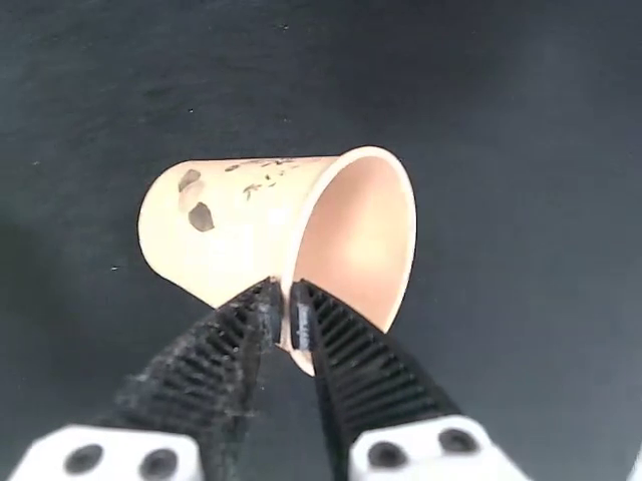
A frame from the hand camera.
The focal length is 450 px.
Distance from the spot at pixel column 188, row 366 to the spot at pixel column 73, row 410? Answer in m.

0.23 m.

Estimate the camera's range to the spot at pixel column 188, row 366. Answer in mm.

99 mm.

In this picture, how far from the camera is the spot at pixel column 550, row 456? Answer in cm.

44 cm.

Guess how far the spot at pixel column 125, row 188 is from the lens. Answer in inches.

9 in.

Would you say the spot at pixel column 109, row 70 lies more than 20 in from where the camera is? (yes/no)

No.

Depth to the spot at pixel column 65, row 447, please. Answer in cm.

8 cm.

